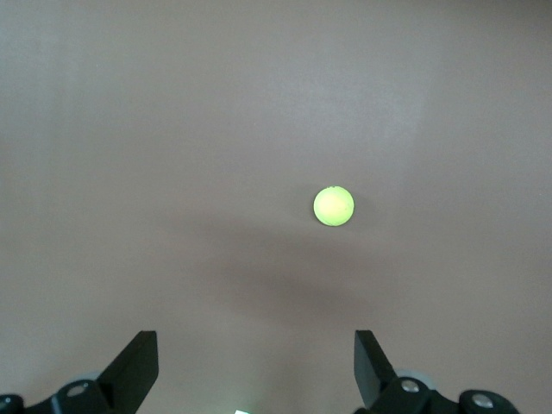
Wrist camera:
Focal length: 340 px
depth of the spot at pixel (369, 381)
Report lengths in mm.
126 mm.
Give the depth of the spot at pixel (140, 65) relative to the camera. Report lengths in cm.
58.4 cm.
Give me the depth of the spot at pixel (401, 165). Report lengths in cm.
56.1 cm.
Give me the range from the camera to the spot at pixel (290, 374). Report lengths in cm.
64.6 cm.
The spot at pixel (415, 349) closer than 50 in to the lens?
Yes.
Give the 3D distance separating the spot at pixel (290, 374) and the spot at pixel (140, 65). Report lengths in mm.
635 mm.
